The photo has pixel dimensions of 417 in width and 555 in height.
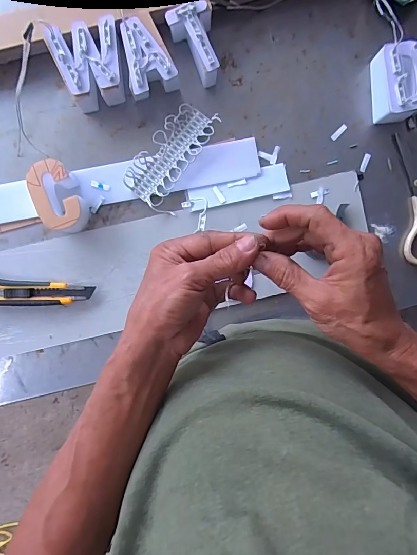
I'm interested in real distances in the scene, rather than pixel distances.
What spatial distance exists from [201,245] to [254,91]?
0.957 feet

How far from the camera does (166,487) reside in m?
0.267

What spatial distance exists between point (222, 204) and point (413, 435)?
1.086 feet

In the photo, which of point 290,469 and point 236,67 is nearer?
point 290,469

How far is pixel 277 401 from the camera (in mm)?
269

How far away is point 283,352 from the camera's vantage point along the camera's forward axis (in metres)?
0.316

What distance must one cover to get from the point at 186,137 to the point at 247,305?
23.7 centimetres

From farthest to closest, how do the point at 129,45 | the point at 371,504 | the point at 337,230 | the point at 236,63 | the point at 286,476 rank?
the point at 236,63
the point at 129,45
the point at 337,230
the point at 286,476
the point at 371,504

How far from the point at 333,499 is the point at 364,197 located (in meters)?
0.390

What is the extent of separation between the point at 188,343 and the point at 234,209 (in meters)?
0.242

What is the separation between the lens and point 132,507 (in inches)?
10.42

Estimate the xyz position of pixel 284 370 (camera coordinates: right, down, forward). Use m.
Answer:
(0.060, 0.073, 0.292)

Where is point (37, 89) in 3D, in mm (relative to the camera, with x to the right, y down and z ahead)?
(-220, -242, 475)

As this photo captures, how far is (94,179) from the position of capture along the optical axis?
1.582 ft

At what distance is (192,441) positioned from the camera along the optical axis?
272mm

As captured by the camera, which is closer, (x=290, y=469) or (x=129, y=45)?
(x=290, y=469)

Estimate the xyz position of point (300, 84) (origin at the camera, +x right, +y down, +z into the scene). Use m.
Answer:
(0.122, -0.258, 0.493)

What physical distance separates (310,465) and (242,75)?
1.525 ft

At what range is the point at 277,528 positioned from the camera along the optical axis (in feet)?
0.725

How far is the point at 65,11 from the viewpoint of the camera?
0.441 metres

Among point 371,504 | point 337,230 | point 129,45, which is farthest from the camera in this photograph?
point 129,45

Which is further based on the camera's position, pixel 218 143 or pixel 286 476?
pixel 218 143

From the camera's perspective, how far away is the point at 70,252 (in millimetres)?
483
